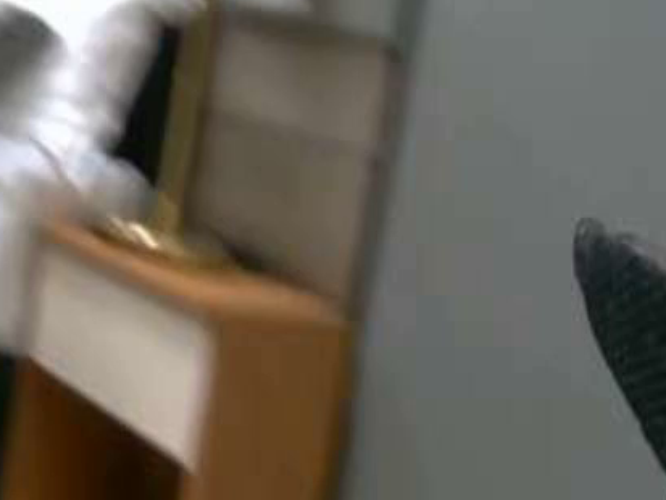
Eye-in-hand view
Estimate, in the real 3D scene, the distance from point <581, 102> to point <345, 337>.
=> 39.9 centimetres
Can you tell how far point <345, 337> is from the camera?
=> 118.0 centimetres
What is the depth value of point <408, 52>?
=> 121.6 centimetres
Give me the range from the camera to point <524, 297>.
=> 114.1 centimetres
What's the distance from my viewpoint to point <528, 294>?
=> 114.0 centimetres
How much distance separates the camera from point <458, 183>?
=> 118.6 centimetres
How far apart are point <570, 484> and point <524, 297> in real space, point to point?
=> 19.4 centimetres
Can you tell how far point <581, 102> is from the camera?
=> 112.1 centimetres
